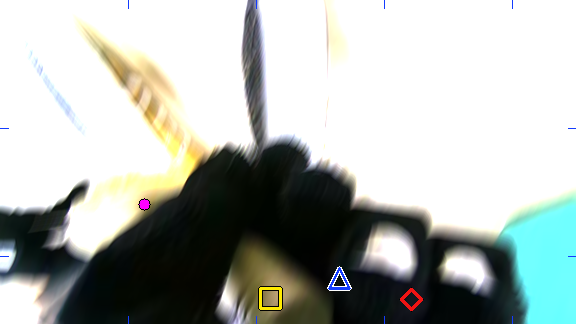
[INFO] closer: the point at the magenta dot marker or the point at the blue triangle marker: The point at the blue triangle marker
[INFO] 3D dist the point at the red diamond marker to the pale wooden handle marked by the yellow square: 30 mm
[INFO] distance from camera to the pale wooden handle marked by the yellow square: 70 mm
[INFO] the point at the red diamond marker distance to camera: 64 mm
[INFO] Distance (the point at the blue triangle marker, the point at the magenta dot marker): 85 mm
